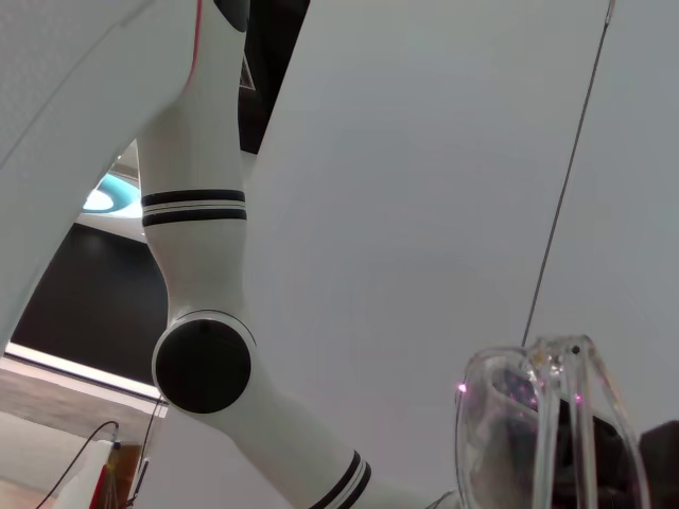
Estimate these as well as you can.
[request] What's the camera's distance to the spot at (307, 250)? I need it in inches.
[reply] approx. 29.8 in
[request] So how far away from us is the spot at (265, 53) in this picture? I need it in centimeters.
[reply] approx. 357.7 cm
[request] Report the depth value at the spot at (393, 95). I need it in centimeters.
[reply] approx. 79.2 cm
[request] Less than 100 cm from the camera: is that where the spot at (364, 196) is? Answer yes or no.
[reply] yes
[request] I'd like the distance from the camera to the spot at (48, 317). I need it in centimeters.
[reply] approx. 387.8 cm
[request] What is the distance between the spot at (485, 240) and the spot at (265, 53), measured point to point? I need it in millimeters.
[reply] approx. 3088 mm
